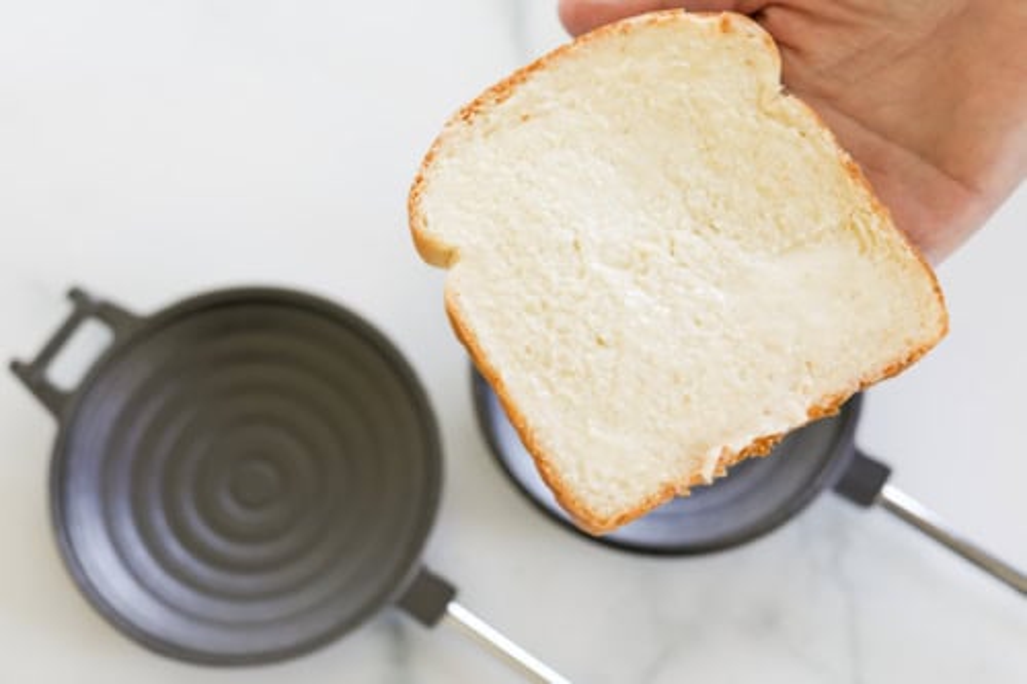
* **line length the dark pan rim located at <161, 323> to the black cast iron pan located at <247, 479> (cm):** 5.1
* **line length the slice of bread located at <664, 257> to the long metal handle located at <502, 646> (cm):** 12.7
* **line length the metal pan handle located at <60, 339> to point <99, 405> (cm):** 2.2
